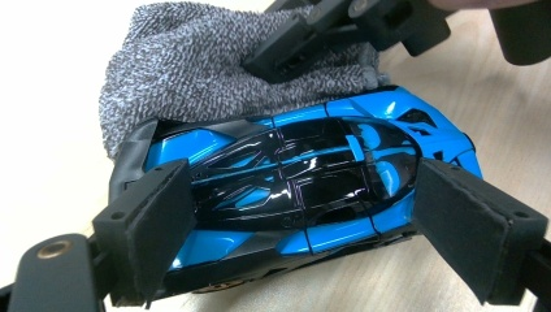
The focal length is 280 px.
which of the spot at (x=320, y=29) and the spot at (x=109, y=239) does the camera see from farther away That's the spot at (x=320, y=29).
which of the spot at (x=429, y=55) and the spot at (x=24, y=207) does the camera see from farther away That's the spot at (x=429, y=55).
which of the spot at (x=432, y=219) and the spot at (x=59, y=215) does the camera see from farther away That's the spot at (x=59, y=215).
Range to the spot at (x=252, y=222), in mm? Roughly 101 mm.
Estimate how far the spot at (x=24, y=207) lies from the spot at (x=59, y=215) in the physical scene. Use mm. It comes to 18 mm.
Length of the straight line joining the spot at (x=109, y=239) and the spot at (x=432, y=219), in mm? Around 83 mm.
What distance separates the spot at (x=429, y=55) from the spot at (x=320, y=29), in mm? Just about 106 mm.
